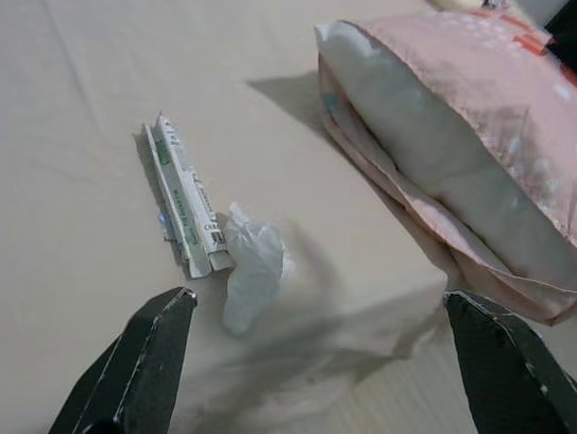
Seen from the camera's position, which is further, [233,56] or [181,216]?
[233,56]

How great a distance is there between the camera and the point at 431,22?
50.9cm

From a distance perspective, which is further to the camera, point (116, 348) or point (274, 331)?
point (274, 331)

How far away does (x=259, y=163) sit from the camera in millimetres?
431

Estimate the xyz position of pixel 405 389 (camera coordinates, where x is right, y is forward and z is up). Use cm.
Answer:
(26.4, 96.9, -39.0)

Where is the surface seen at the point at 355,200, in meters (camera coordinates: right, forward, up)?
(0.071, 0.466, 0.017)

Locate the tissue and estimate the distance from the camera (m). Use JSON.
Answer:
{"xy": [252, 263], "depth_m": 0.348}

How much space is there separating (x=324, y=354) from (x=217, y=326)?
0.133 metres

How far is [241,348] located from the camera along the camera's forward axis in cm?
31.7

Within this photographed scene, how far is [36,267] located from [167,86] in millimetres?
236

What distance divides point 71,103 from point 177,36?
18.6cm

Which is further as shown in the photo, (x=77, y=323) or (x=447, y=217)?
(x=447, y=217)

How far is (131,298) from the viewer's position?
29.1cm

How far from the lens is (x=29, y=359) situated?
0.244 m

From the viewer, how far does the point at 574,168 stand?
44.4cm

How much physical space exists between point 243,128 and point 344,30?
0.146m

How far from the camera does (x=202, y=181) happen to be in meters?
0.381

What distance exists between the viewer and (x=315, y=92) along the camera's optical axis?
56.0 cm
